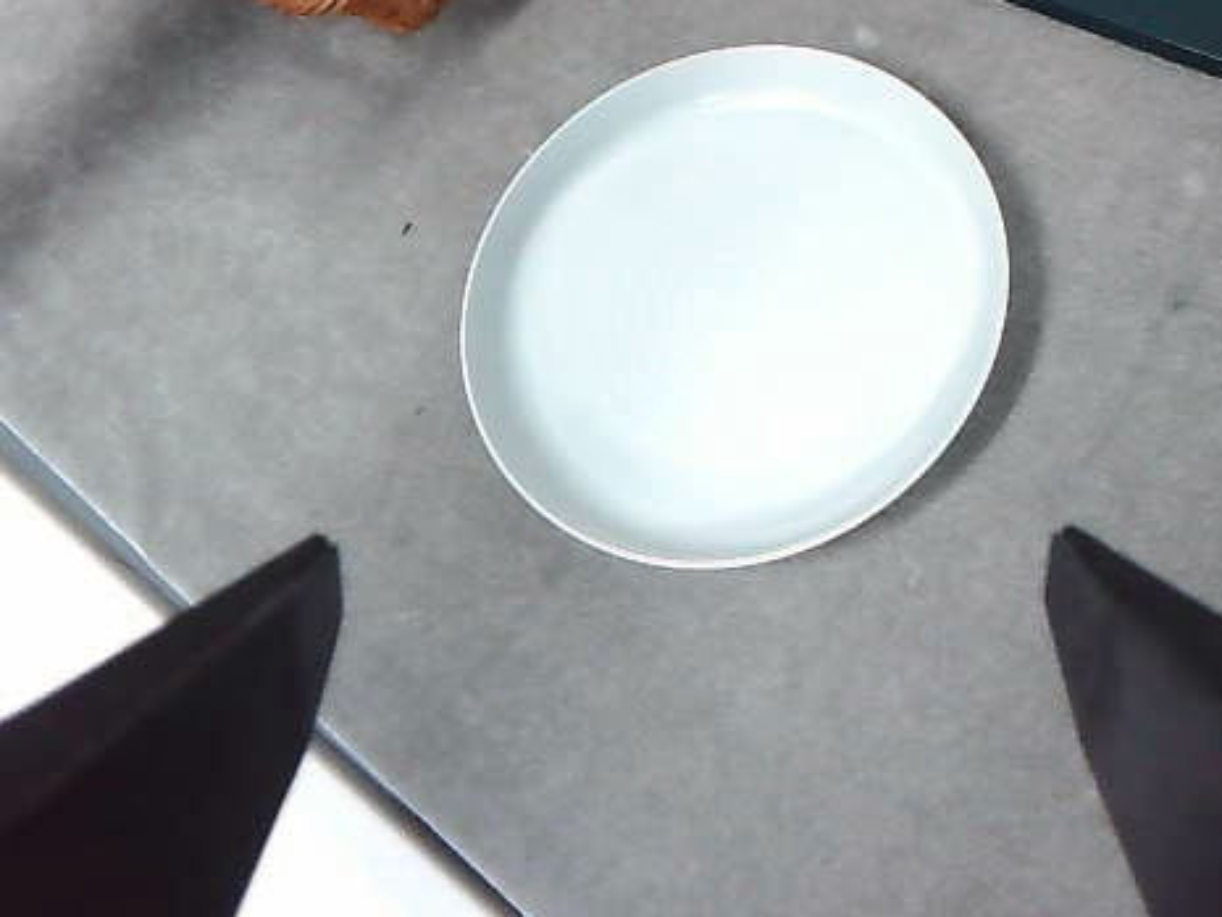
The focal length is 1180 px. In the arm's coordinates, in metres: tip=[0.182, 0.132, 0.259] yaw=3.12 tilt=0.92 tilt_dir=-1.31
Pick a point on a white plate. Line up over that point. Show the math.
White plate: at (737, 303)
Spot straight below the gripper: (986, 802)
Gap right in the picture ≈ -0.064 m
Gap up in the picture ≈ 0.155 m
Picture right, in the arm's axes = (cos(yaw), sin(yaw)) = (cos(3.12), sin(3.12)) = (-1.000, 0.022)
Picture up, in the arm's axes = (-sin(yaw), cos(yaw)) = (-0.022, -1.000)
Move = gap right × picture right + gap up × picture up = -0.064 × (-1.000, 0.022) + 0.155 × (-0.022, -1.000) = (0.061, -0.156) m
Target = tip + move = (0.182, 0.132) + (0.061, -0.156) = (0.243, -0.024) m
Length of the move = √(0.061² + (-0.156)²) = 0.168 m
Lined up to begin with (within 0.02 m)? 0.168 ≥ 0.02, so no
